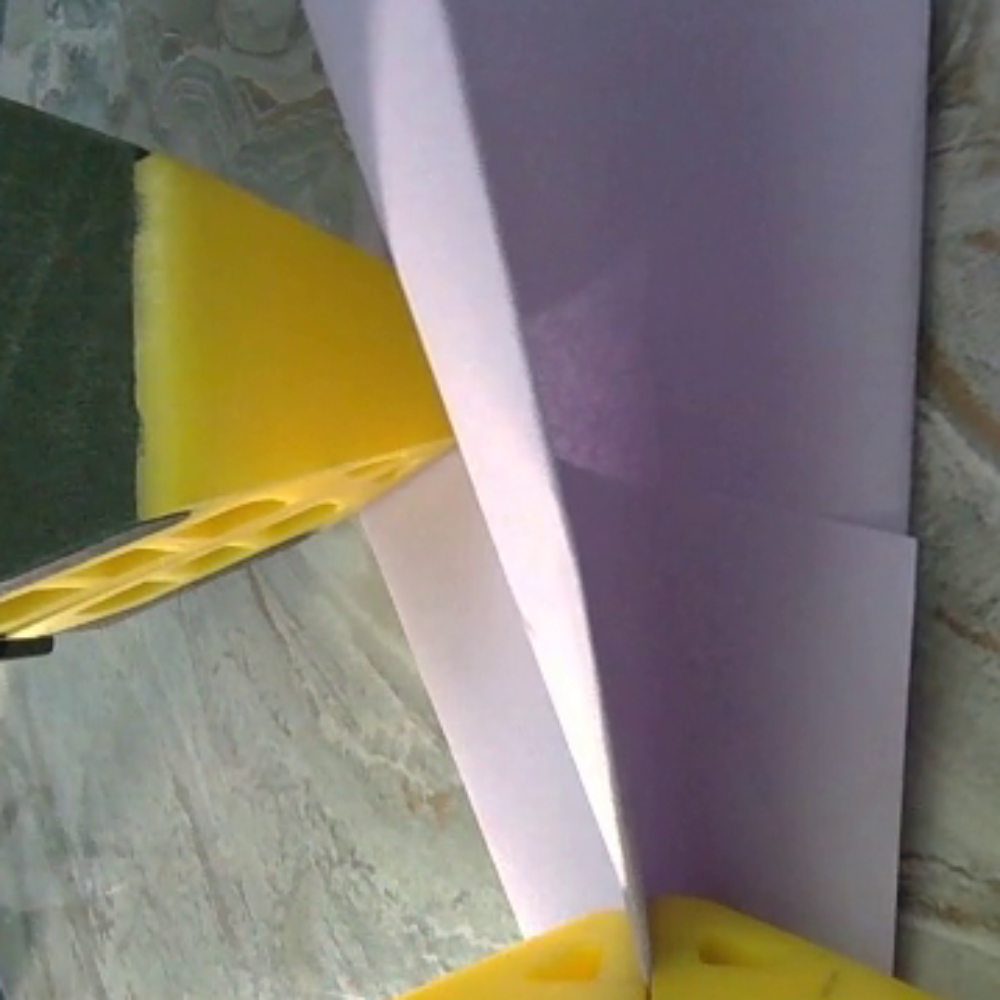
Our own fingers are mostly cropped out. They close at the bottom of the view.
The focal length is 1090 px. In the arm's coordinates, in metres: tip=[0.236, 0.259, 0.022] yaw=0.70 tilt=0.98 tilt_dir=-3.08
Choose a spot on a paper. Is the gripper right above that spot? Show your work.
Paper: at (636, 101)
Spot straight below the gripper: (718, 940)
Gap right in the picture ≈ 0.003 m
Gap up in the picture ≈ 0.075 m
Picture right, in the arm's axes = (cos(yaw), sin(yaw)) = (cos(0.70), sin(0.70)) = (0.765, 0.644)
Picture up, in the arm's axes = (-sin(yaw), cos(yaw)) = (-0.644, 0.765)
Move = gap right * picture right + gap up * picture up = 0.003 * (0.765, 0.644) + 0.075 * (-0.644, 0.765) = (-0.046, 0.059) m
Goal = tip + move = (0.236, 0.259) + (-0.046, 0.059) = (0.190, 0.318) m
Length of the move = sqrt((-0.046)^2 + 0.059^2) = 0.075 m
Lined up (within 0.02 m)? 0.075 >= 0.02, so no
